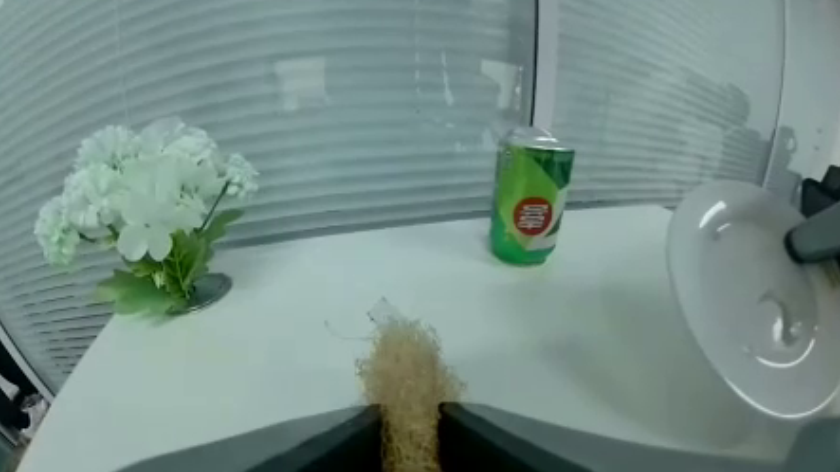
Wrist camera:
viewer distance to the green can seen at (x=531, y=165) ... 21.5 cm
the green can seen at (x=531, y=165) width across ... 6.1 cm
